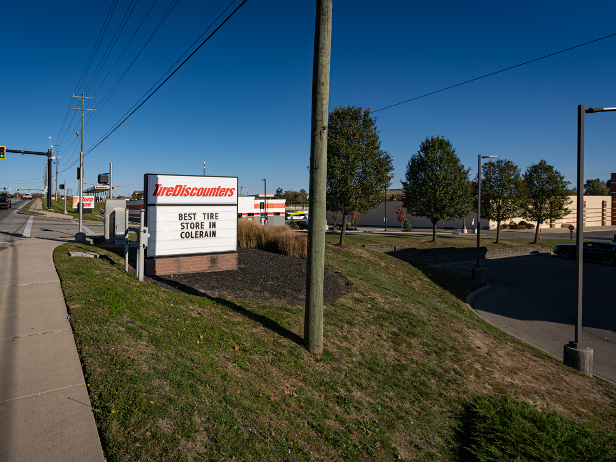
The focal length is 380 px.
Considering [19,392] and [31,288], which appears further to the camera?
[31,288]

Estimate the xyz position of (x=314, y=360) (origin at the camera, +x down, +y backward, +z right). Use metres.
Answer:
(2.39, -6.98, 0.12)

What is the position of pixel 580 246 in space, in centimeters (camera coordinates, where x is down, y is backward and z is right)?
(42, -1001, 724)

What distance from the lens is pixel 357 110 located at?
21.2 m

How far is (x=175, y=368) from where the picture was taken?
5143mm

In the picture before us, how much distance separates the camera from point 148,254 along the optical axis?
11.1 metres

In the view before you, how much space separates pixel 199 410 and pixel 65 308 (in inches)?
155

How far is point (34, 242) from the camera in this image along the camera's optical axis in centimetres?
1549

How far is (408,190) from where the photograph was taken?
1247 inches

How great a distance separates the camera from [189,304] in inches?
328

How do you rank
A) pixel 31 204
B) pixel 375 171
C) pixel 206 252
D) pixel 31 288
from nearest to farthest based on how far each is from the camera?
pixel 31 288
pixel 206 252
pixel 375 171
pixel 31 204

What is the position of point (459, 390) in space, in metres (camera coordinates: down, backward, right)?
(3.09, -7.30, 2.93)

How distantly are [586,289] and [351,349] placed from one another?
798 inches

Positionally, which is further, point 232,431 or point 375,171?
point 375,171

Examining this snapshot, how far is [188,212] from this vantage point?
12062 mm

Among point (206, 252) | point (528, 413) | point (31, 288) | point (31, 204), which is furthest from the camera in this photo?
point (31, 204)

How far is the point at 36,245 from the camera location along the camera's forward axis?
14.7 meters

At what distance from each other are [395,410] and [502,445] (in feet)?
5.10

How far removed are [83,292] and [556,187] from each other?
4161cm

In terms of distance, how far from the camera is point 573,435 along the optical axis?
18.9ft

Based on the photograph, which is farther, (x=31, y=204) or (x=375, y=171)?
(x=31, y=204)

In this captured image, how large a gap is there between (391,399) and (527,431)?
2.04 meters

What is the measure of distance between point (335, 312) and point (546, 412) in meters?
4.97
